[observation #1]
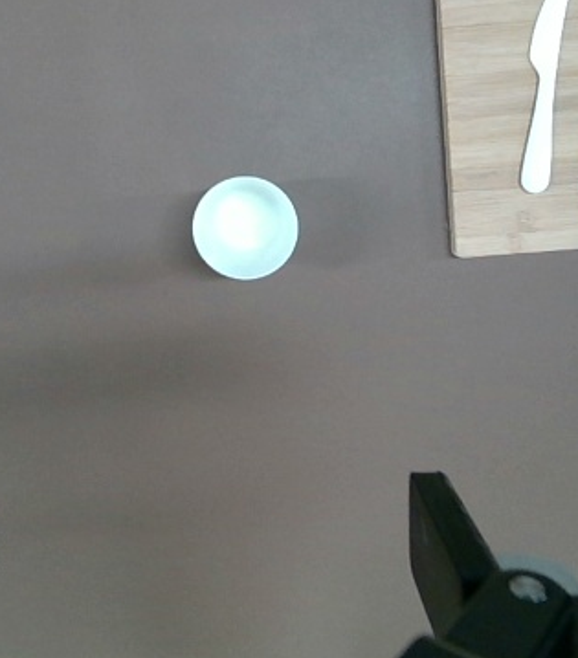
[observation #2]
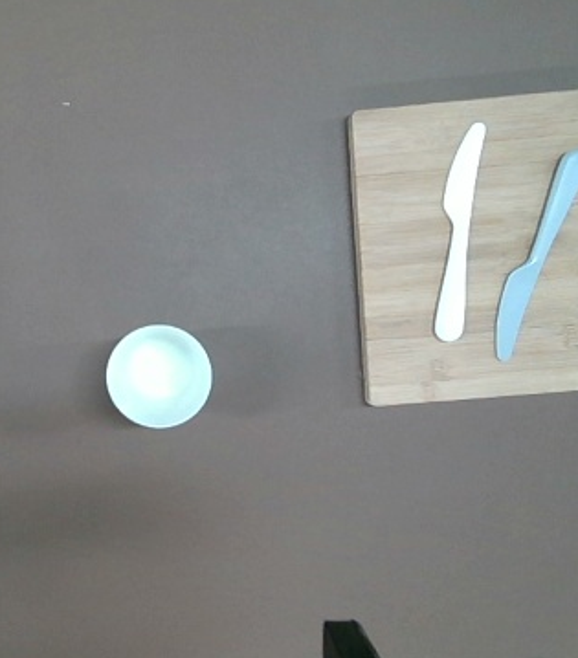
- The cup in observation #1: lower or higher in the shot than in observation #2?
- higher
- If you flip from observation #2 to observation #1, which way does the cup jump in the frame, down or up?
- up
